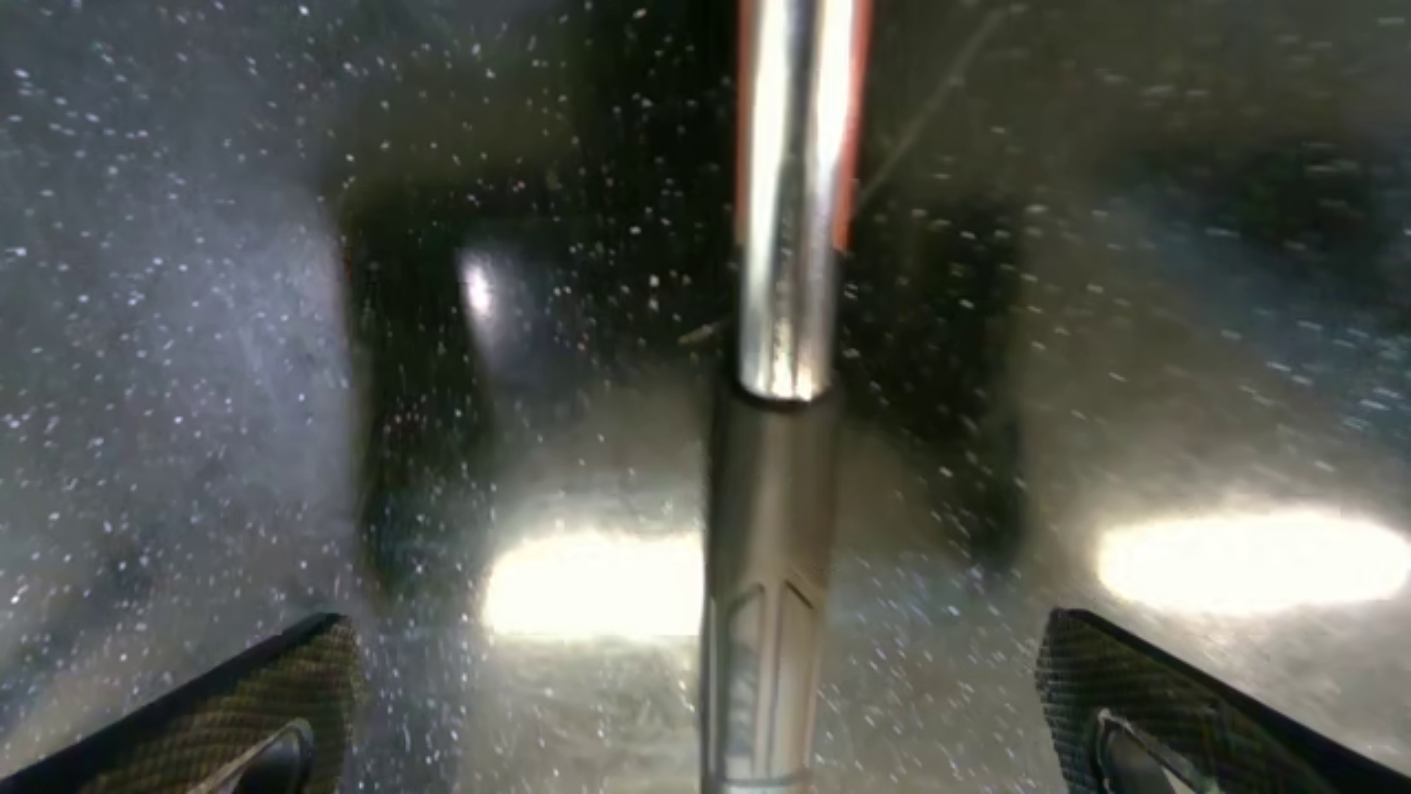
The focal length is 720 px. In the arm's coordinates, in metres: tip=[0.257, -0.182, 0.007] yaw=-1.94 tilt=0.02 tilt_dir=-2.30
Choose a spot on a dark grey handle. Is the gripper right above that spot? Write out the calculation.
Dark grey handle: at (759, 585)
Going straight down, the gripper lands at: (703, 593)
Offset right in the image: about 0.008 m
Offset up in the image: about 0.003 m
Image right, in the arm's axes = (cos(yaw), sin(yaw)) = (cos(-1.94), sin(-1.94)) = (-0.361, -0.933)
Image up, in the arm's axes = (-sin(yaw), cos(yaw)) = (0.933, -0.361)
Move = offset right * image right + offset up * image up = 0.008 * (-0.361, -0.933) + 0.003 * (0.933, -0.361) = (0.000, -0.009) m
Target = tip + move = (0.257, -0.182) + (0.000, -0.009) = (0.257, -0.191) m
Distance to move = sqrt(0.000^2 + (-0.009)^2) = 0.009 m
Lined up (within 0.02 m)? 0.009 < 0.02, so yes
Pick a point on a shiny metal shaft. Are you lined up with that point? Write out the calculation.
Shiny metal shaft: at (788, 199)
Going straight down, the gripper lands at: (703, 593)
Offset right in the image: about 0.010 m
Offset up in the image: about 0.055 m
Image right, in the arm's axes = (cos(yaw), sin(yaw)) = (cos(-1.94), sin(-1.94)) = (-0.361, -0.933)
Image up, in the arm's axes = (-sin(yaw), cos(yaw)) = (0.933, -0.361)
Move = offset right * image right + offset up * image up = 0.010 * (-0.361, -0.933) + 0.055 * (0.933, -0.361) = (0.048, -0.029) m
Target = tip + move = (0.257, -0.182) + (0.048, -0.029) = (0.305, -0.211) m
Distance to move = sqrt(0.048^2 + (-0.029)^2) = 0.056 m
Lined up (within 0.02 m)? 0.056 >= 0.02, so no
